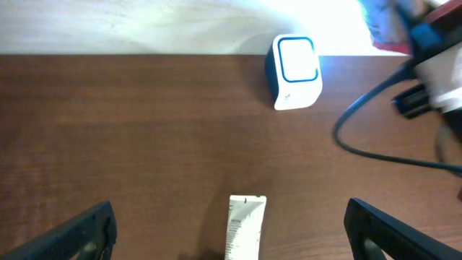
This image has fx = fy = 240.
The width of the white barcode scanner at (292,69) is 103 mm.
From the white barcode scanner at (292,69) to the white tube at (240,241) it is 311 mm.
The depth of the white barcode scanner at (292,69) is 441 mm.
